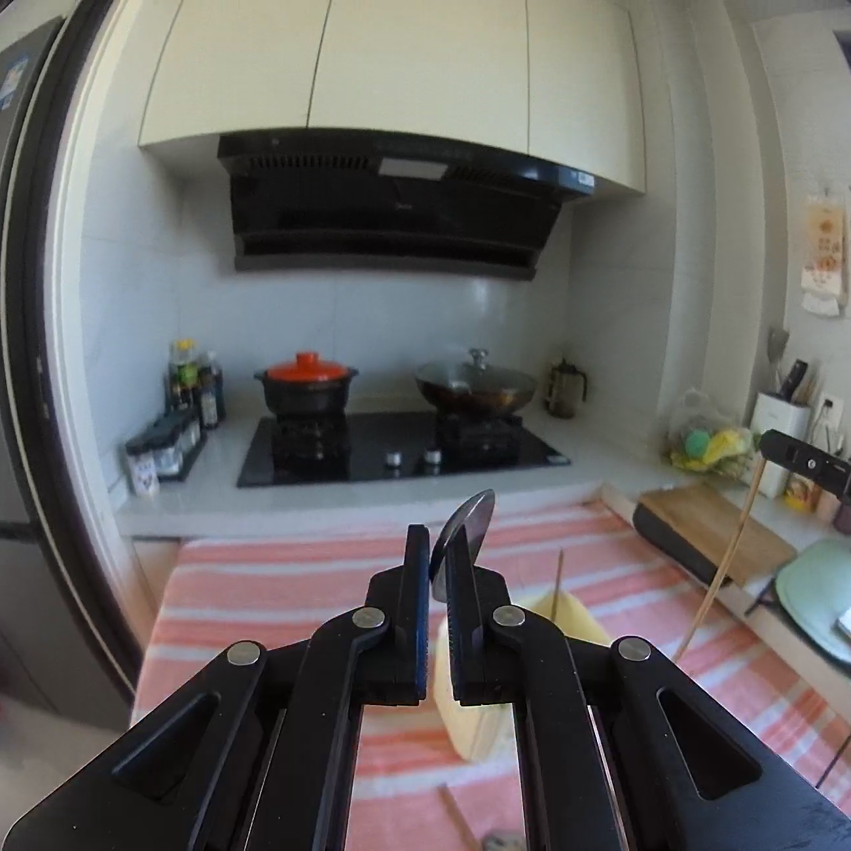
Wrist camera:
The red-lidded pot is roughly 20.3 centimeters across.
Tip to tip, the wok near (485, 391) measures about 29.8 centimeters.
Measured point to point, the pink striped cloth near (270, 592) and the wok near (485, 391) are 60.7 centimeters apart.
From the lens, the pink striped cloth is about 54.5 centimeters away.
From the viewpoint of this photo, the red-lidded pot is 84.8 centimeters away.
